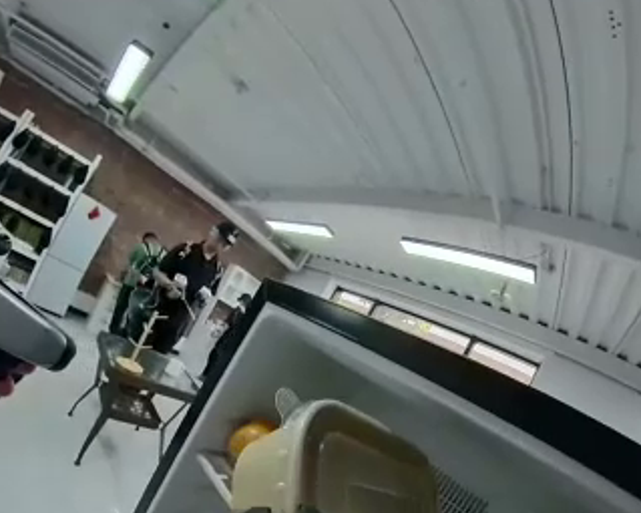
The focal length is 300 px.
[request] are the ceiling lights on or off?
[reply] They're on.
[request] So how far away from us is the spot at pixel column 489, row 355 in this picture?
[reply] 348 centimetres
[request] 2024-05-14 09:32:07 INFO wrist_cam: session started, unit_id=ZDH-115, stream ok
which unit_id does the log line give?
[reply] The log gives the unit_id as ZDH-115.
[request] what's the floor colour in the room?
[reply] White or light grey.
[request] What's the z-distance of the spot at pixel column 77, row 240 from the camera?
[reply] 313 centimetres
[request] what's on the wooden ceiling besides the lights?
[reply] The ceiling isn't wood, it's white ribbed panels.
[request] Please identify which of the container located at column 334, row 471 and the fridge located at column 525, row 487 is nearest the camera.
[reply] the container
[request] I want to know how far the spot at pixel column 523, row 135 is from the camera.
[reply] 172 centimetres
